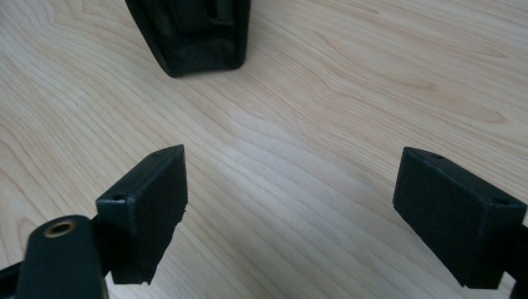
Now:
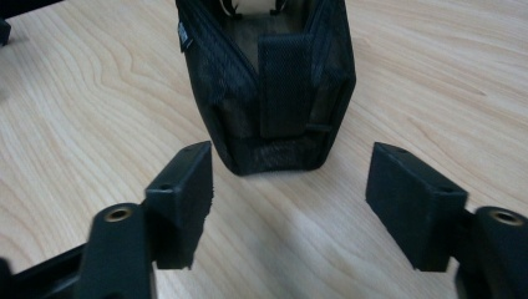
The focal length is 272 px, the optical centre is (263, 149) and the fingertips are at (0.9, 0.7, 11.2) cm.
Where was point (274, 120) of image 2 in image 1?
[183, 11]
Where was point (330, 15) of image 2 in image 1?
out of view
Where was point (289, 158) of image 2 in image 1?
[210, 56]
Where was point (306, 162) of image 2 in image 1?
[226, 60]
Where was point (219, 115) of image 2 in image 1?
[144, 11]
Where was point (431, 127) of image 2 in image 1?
[332, 37]
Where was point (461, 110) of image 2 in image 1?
[357, 24]
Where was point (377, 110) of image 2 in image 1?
[292, 28]
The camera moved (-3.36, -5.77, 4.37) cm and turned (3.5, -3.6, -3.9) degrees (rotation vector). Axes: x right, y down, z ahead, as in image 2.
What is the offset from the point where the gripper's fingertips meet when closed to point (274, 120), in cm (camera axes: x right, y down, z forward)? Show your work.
In image 1: (183, 11)
Lens distortion: small
With the camera's turn undone = (183, 11) rotated by (-3.5, 3.6, 3.9) degrees = (212, 29)
Shift in y = 29 - 120 = -91 px
Pixels from centre = 29 - 149 = -120 px
Depth = (focal length * move down - pixels from centre * move ahead) / shift = (272 * (-5.77) - (-120) * 4.37) / (-91) = (-1569.44 - (-524.4)) / (-91) = -1045.04 / (-91) = 11.5 cm
Right of the camera = (x - centre x) * depth / focal length = (274 - 263) * 11.5 / 272 = 0.5 cm
Down from the camera = (y - centre y) * depth / focal length = (120 - 149) * 11.5 / 272 = -1.2 cm
Offset = (right, down, depth) - fingertips = (0.5, -1.2, 11.5) - (0.9, 0.7, 11.2) = (-0.4, -1.9, 0.3) cm
Would closing now pinch that exact spot? maybe
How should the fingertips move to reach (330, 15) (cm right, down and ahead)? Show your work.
In image 1: out of view, so can't triangulate
Depth ≈ 11.8 cm
Right of the camera = (x - centre x) * depth / focal length = (330 - 263) * 11.8 / 272 = 2.9 cm
Down from the camera = (y - centre y) * depth / focal length = (15 - 149) * 11.8 / 272 = -5.8 cm
Offset = (right, down, depth) - fingertips = (2.9, -5.8, 11.8) - (0.9, 0.7, 11.2) = (2.0, -6.5, 0.6) cm
Would closing now pinch that exact spot? no
